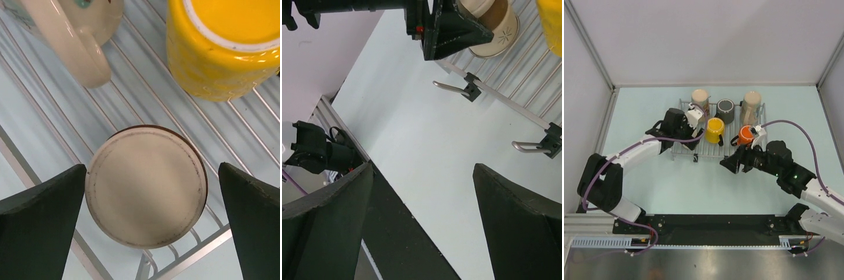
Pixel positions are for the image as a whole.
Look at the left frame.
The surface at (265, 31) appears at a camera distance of 11.1 centimeters.
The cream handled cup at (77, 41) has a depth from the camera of 14.0 centimeters.
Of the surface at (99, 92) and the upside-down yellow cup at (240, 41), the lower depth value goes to the upside-down yellow cup at (240, 41).
